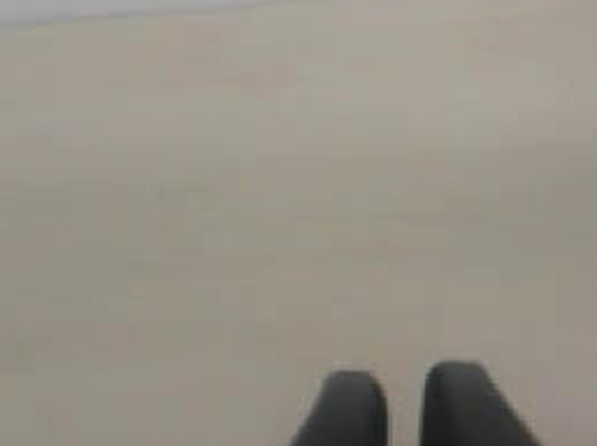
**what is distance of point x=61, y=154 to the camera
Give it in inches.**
I'd say 21.9 inches.

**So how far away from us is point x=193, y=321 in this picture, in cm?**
Point x=193, y=321 sits about 43.4 centimeters away.

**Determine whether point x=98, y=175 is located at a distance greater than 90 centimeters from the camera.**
nope

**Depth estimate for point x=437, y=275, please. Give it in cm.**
It's roughly 44.0 centimeters from the lens.

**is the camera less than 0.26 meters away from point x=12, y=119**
nope

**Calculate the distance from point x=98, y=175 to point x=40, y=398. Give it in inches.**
Approximately 6.0 inches.

